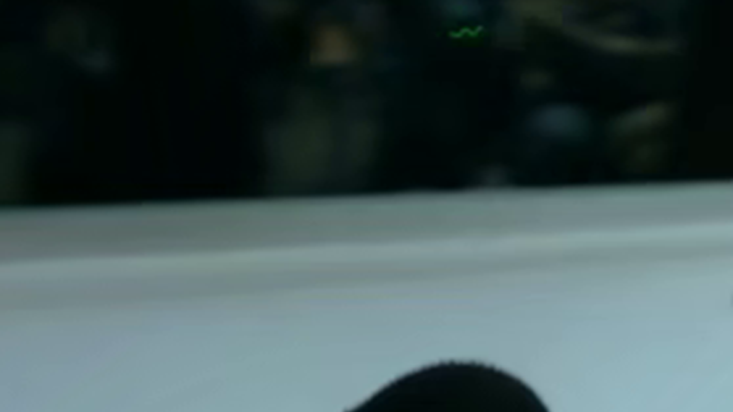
sensor-to-surface at (235, 11) distance (centimetres): 52.3
the surface at (508, 153) observed depth (centimetres): 58.2
the surface at (718, 216) range from camera (centimetres): 50.1
proximity winner the surface at (174, 179) vs the surface at (300, 337): surface at (300, 337)
depth order the surface at (19, 363) vs the surface at (516, 143) - farther: surface at (516, 143)
